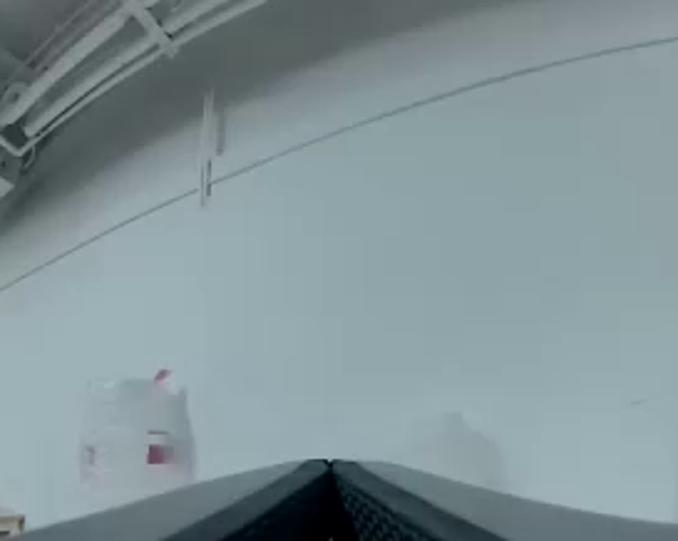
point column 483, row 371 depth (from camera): 90 centimeters.
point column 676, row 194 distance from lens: 84 centimeters.
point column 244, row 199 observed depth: 144 centimeters.
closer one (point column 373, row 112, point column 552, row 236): Point column 552, row 236.
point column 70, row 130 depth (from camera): 248 centimeters.
